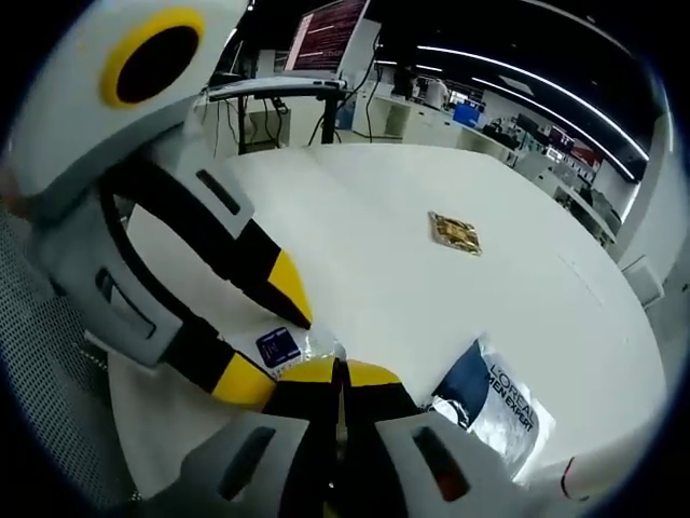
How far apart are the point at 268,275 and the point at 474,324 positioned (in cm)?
15.6

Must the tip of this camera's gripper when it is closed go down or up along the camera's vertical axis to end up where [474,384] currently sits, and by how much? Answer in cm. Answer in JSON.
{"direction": "down", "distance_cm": 2.6}

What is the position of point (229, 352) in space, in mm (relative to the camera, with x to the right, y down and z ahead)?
(-43, 36, 75)

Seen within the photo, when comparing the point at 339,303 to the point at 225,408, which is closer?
the point at 225,408

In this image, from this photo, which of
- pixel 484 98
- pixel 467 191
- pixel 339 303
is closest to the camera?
pixel 339 303

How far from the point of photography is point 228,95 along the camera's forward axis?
26.8 cm

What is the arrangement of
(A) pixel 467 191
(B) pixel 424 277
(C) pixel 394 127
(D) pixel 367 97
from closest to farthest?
(B) pixel 424 277, (A) pixel 467 191, (D) pixel 367 97, (C) pixel 394 127

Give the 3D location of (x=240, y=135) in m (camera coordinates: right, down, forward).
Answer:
(-0.670, -0.826, 1.248)

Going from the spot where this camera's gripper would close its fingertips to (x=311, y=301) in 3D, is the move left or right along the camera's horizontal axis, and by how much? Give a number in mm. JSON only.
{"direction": "left", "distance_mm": 33}

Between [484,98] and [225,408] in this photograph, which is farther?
[484,98]

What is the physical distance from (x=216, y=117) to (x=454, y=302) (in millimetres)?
1771

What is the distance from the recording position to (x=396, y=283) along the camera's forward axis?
0.582ft

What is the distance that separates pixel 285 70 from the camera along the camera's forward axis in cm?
50.0

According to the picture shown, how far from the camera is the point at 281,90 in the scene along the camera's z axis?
1.037ft

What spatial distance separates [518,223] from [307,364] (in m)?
0.40

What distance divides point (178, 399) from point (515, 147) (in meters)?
2.69

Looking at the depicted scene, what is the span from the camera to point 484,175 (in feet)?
1.58

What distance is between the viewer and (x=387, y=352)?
134mm

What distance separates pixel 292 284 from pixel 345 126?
3896 millimetres

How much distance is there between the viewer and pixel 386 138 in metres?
3.33

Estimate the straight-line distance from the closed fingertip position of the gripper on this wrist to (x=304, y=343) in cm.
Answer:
3.4

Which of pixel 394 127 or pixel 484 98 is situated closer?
pixel 394 127

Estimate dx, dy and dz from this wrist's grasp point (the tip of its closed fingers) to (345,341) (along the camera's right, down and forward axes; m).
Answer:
(-0.009, -0.004, 0.009)

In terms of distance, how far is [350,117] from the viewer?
10.497 ft

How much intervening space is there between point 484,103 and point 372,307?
21.671 ft

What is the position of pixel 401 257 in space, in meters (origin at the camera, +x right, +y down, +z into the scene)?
(0.054, -0.002, 0.201)

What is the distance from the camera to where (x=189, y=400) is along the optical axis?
9.0cm
